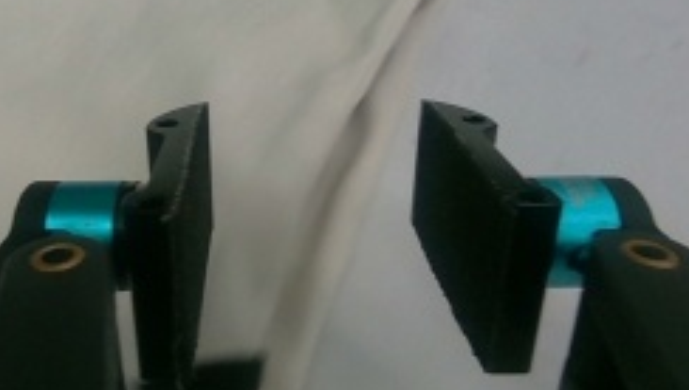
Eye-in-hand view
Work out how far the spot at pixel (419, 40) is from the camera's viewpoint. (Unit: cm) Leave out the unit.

19.5

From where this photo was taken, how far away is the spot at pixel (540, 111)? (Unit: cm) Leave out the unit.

18.3

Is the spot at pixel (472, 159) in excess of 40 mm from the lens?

yep

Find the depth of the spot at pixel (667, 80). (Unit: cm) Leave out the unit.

19.3

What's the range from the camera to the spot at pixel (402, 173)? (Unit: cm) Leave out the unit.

16.9

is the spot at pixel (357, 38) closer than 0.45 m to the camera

yep

